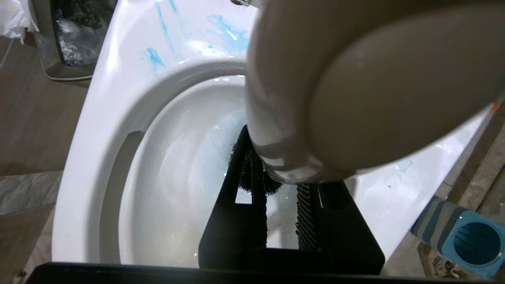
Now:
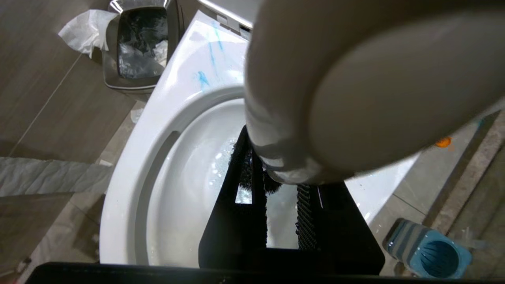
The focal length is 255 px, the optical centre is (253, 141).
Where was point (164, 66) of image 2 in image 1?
hidden
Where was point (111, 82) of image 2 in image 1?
[53, 73]
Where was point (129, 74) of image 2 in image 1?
[77, 59]
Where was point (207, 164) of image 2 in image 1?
[189, 163]
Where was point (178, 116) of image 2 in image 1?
[131, 114]
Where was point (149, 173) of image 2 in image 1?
[108, 191]
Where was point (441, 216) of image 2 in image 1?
[471, 187]
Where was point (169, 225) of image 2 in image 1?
[150, 245]
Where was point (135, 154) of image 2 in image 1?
[81, 172]
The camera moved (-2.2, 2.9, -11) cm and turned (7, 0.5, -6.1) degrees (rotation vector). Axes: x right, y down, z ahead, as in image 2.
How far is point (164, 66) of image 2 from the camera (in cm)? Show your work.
Match in image 1: hidden, so can't triangulate
Depth by eye ≈ 62.0 cm
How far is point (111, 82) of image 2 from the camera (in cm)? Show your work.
Match in image 1: (53, 73)
Lens distortion: small
With the camera's turn undone = (53, 73) rotated by (-7, -0.5, 6.1) degrees = (62, 85)
Disparity in x = 62 - 111 = -49 px
Pixels from centre = 62 - 253 = -191 px
Depth = (focal length · move right - pixels from centre · move ahead) / disparity = (255 · (-2.2) - (-191) · (-11)) / (-49) = (-561 - 2101) / (-49) = -2662 / (-49) = 54.3 cm
